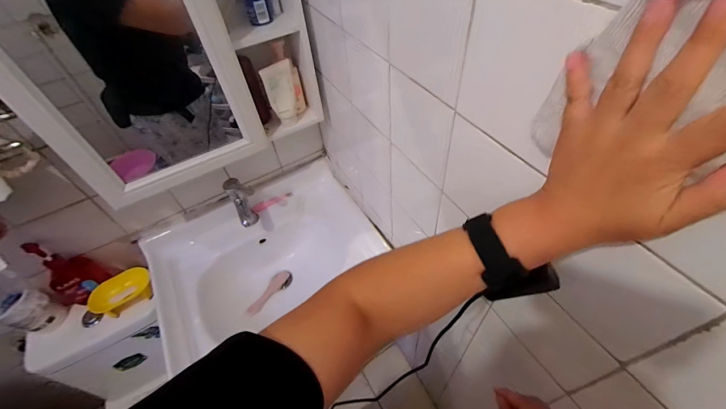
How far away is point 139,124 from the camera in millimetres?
1222

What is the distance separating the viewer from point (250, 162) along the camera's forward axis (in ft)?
3.302

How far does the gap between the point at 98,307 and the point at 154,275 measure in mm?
159

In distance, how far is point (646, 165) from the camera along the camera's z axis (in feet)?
0.702

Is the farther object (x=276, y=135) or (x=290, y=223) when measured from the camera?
(x=290, y=223)

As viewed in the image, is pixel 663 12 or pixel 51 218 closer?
pixel 663 12

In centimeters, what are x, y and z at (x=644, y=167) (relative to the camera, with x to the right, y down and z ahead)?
(18.5, -2.4, 21.5)

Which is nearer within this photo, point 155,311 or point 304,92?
point 304,92

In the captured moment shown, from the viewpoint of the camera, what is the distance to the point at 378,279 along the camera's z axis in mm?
336

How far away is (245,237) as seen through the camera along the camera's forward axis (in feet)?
3.398

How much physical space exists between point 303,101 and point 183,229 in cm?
54.6

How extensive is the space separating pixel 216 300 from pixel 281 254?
0.238 metres

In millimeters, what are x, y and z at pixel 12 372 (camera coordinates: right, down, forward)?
(-1132, 542, 1054)

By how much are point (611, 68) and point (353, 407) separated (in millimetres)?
1517

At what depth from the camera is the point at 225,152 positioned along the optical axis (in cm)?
77.6

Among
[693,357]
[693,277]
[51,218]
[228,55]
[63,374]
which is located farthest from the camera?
[63,374]

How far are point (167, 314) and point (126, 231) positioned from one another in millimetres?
273

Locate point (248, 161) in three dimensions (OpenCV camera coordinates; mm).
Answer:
(-350, -131, 999)

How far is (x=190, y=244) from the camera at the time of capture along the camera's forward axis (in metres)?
0.985

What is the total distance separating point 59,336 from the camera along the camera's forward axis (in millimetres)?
954

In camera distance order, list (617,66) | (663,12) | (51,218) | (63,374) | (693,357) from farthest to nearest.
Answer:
(63,374)
(51,218)
(693,357)
(617,66)
(663,12)

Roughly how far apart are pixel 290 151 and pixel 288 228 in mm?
254

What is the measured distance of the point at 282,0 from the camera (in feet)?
2.369
